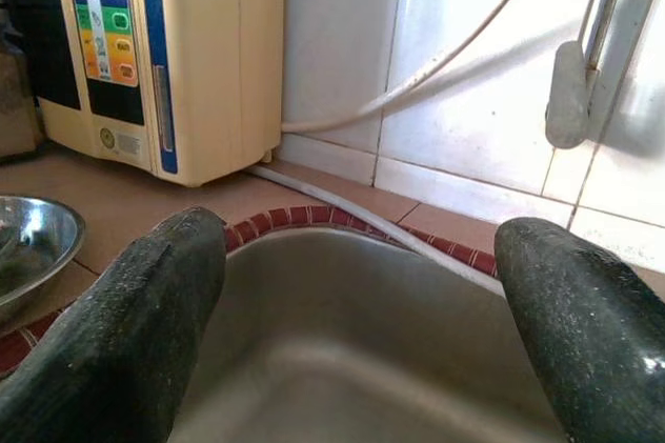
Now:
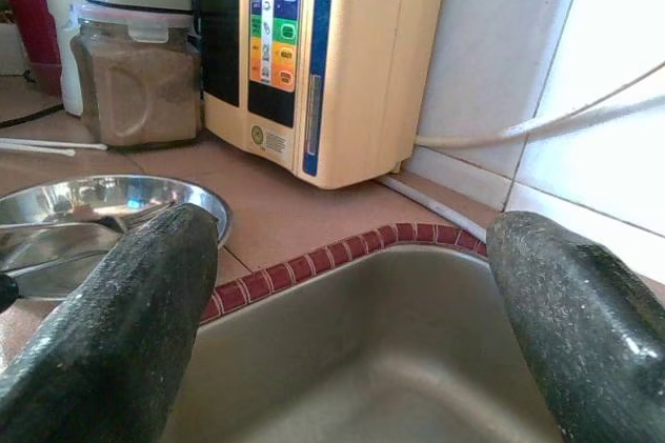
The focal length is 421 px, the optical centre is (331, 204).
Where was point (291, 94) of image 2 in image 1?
[136, 89]
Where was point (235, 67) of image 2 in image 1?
[68, 66]
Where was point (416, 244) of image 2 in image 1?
[292, 228]
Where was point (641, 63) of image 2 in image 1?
[464, 34]
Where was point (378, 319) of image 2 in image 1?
[266, 309]
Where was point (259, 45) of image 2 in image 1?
[91, 39]
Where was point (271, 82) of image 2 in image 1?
[113, 78]
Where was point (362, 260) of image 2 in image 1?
[238, 252]
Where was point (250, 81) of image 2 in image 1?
[89, 79]
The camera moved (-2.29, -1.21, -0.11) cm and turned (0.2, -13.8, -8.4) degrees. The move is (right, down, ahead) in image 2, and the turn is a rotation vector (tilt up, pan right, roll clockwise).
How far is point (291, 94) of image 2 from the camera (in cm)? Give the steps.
Match in image 1: (136, 89)
Lens distortion: small
Corrected for the turn = (136, 89) rotated by (-0.2, 13.8, 8.4) degrees = (265, 81)
Parallax in x = 265 − 291 = -26 px
Pixels from centre = 265 − 331 = -66 px
Depth = (focal length × move right − pixels from centre × move ahead) / parallax = (421 × (-2.29) − (-66) × (-0.11)) / (-26) = (-964.09 − 7.26) / (-26) = -971.35 / (-26) = 37.4 cm
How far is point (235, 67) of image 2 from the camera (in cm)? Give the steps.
Match in image 1: (68, 66)
Lens distortion: small
Corrected for the turn = (68, 66) rotated by (-0.2, 13.8, 8.4) degrees = (212, 55)
Parallax in x = 212 − 235 = -23 px
Pixels from centre = 212 − 331 = -119 px
Depth = (focal length × move right − pixels from centre × move ahead) / parallax = (421 × (-2.29) − (-119) × (-0.11)) / (-23) = (-964.09 − 13.09) / (-23) = -977.18 / (-23) = 42.5 cm
